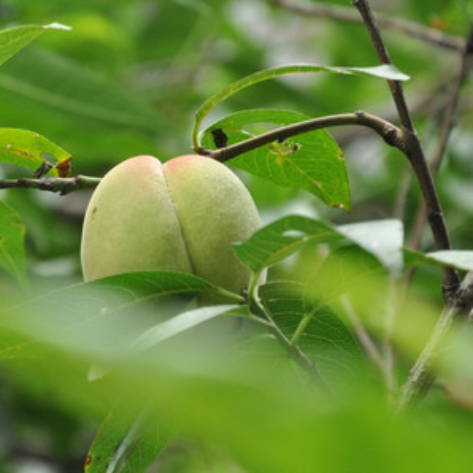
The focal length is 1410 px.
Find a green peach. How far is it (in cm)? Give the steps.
Position in the image: (169, 221)
Endpoints: (84, 221), (259, 219)
Span in pixels = sqrt((259 - 84)^2 + (221 - 219)^2) = 175 px
Actual span ≈ 5.0 cm
Depth = focal length * actual span / span in pixels = 1410 * 5.0 / 175 = 40.3 cm
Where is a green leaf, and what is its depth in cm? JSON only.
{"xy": [70, 316], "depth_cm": 37.2}
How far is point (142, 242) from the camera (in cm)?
40.1
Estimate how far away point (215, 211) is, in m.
0.406
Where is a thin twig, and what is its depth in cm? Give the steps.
Position in the image: (311, 126)
Endpoints: (203, 151), (394, 124)
Span in pixels = sqrt((394 - 203)^2 + (151 - 124)^2) = 193 px
Actual span ≈ 5.5 cm
Depth = focal length * actual span / span in pixels = 1410 * 5.5 / 193 = 40.2 cm
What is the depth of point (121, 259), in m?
0.400
